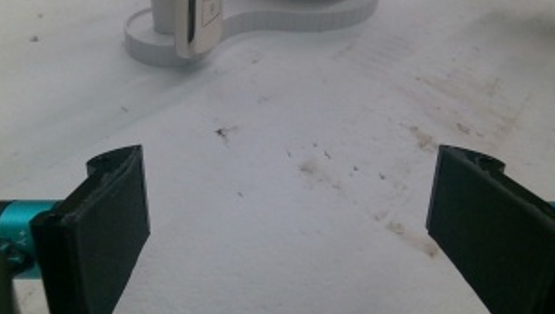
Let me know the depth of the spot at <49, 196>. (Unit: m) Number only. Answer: 0.173
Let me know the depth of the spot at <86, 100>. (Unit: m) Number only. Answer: 0.221
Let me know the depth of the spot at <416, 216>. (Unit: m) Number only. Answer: 0.192
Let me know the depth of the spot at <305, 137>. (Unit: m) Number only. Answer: 0.222
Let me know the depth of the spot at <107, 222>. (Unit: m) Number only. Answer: 0.077
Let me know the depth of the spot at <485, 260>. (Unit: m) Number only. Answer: 0.087
